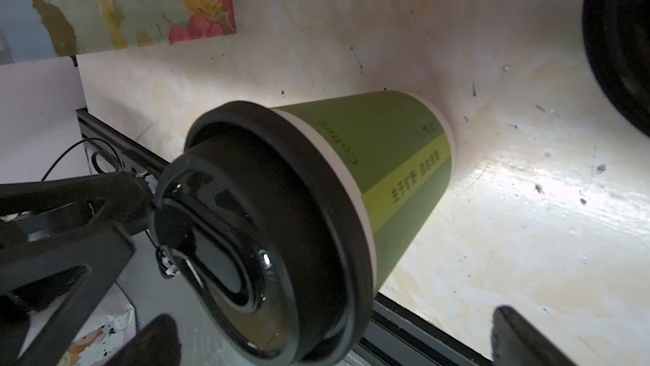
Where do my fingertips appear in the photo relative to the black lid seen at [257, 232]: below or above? Below.
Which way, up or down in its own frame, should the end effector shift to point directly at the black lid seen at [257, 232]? Up.
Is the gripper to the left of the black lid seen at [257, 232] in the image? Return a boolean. False
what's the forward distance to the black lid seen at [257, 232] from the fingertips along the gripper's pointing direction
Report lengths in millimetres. 13 mm.
